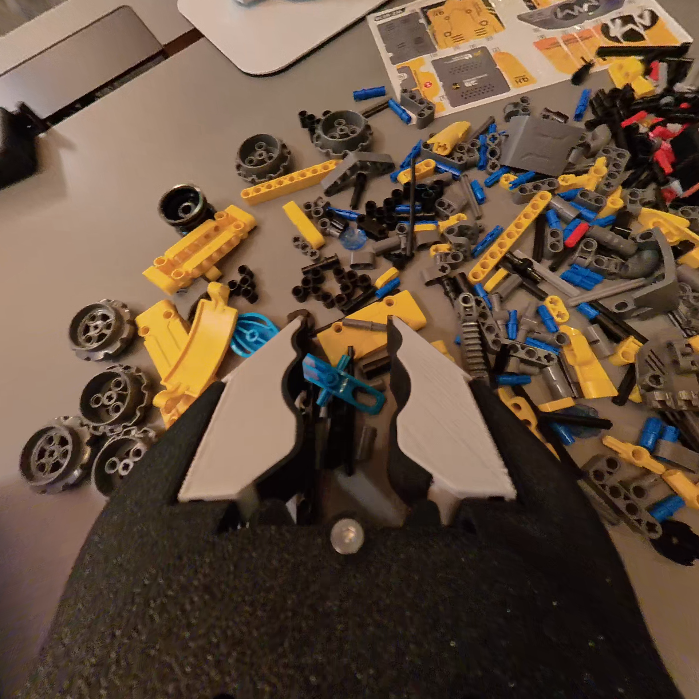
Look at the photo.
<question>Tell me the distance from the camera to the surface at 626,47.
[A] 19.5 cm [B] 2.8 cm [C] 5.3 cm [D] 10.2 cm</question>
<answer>A</answer>
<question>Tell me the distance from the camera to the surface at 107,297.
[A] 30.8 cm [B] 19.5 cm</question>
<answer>B</answer>
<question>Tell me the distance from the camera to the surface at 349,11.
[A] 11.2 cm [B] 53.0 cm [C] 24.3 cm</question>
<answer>C</answer>
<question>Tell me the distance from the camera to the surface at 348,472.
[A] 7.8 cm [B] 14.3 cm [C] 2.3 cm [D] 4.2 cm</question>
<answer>B</answer>
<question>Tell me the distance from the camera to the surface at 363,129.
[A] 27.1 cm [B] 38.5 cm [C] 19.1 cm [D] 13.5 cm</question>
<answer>C</answer>
